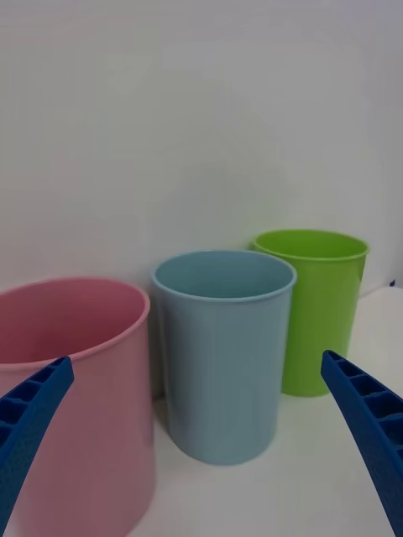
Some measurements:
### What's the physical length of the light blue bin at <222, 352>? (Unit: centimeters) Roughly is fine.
roughly 27 centimetres

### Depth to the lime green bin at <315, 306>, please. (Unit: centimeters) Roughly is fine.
roughly 44 centimetres

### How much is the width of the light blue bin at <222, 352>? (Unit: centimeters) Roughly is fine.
roughly 14 centimetres

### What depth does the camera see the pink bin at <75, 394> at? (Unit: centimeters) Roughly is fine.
roughly 24 centimetres

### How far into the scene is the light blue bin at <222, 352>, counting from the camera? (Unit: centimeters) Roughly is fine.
roughly 34 centimetres

